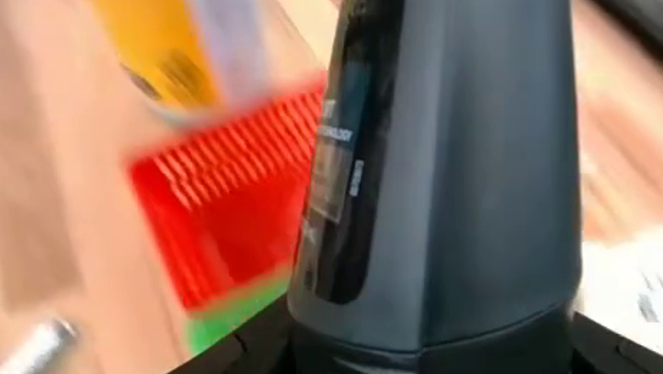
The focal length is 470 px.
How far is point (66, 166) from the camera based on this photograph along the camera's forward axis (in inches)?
14.05

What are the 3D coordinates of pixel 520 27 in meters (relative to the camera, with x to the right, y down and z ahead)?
(0.023, -0.019, 0.055)

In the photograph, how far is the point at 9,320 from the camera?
29.3 cm

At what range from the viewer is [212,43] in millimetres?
328

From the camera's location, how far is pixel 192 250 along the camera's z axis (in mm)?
305

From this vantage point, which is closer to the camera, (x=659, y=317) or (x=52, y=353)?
(x=659, y=317)

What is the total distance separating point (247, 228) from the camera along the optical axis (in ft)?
1.049

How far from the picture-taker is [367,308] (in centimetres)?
6.0

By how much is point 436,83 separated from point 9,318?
13.02 inches

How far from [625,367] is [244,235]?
10.85 inches

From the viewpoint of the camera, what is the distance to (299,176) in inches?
13.35

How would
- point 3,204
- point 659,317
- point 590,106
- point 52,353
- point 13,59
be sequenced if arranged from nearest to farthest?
point 659,317 < point 52,353 < point 3,204 < point 590,106 < point 13,59

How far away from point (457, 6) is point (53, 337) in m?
0.313

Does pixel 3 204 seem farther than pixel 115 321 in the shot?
Yes

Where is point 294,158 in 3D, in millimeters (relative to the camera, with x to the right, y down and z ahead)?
(-26, -20, 342)

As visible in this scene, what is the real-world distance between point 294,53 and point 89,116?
0.173m

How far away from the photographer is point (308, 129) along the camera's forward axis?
33.6cm

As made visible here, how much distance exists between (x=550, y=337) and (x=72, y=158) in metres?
0.377

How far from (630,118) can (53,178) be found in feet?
1.471

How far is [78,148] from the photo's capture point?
0.367 metres

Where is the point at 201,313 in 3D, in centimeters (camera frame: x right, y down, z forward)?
(-6.4, 6.3, 23.3)

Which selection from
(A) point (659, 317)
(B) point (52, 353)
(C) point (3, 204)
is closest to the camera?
(A) point (659, 317)

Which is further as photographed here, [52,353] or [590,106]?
[590,106]
